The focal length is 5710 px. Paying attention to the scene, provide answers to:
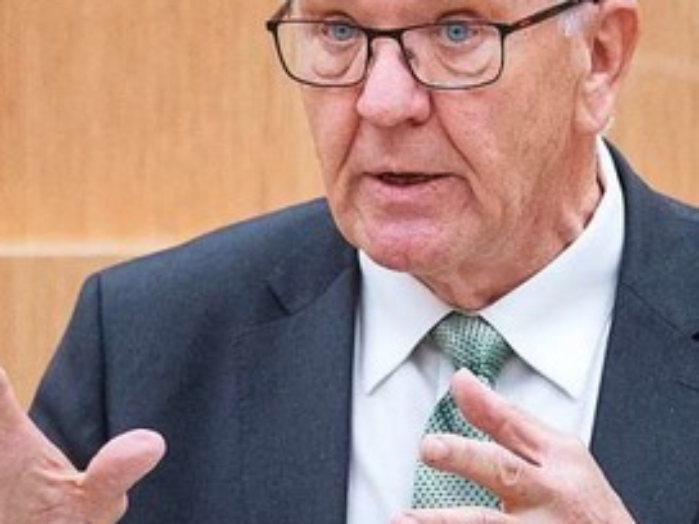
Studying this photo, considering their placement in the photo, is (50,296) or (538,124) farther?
(50,296)

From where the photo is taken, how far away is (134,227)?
5640 mm

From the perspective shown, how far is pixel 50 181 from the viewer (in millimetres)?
5624

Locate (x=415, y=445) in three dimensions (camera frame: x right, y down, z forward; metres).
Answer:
(0.05, 0.15, 4.61)

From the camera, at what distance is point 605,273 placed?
4720 millimetres

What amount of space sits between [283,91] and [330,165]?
46.0 inches

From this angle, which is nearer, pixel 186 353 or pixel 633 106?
pixel 186 353

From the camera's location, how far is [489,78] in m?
4.43

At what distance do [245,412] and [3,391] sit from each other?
643 millimetres

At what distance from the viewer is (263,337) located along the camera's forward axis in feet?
15.6

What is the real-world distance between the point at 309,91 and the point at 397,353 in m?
0.27

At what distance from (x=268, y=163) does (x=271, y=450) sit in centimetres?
106

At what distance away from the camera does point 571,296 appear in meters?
4.67

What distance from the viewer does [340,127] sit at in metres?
4.43

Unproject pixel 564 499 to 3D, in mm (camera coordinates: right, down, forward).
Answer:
(146, 162, 3891)

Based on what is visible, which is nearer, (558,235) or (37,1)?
(558,235)

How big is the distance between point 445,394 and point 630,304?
170 mm

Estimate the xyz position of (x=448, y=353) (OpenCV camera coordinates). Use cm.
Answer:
(8, 7, 464)

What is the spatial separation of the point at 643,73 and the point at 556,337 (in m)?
1.01

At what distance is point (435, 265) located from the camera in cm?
443

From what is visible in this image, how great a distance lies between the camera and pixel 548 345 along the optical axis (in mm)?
4615
